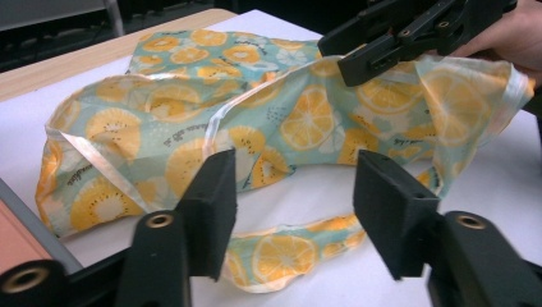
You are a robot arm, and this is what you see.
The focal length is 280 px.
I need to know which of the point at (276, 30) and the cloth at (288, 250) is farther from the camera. The point at (276, 30).
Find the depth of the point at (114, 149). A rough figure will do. Approx. 19 centimeters.
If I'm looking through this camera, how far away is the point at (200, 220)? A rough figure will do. Approx. 7 centimeters.
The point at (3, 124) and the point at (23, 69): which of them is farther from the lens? The point at (23, 69).
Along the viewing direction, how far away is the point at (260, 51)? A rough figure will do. Approx. 35 centimeters.
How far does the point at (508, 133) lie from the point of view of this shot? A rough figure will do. Approx. 35 centimeters.
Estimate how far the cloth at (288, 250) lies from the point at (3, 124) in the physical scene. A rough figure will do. Approx. 30 centimeters.
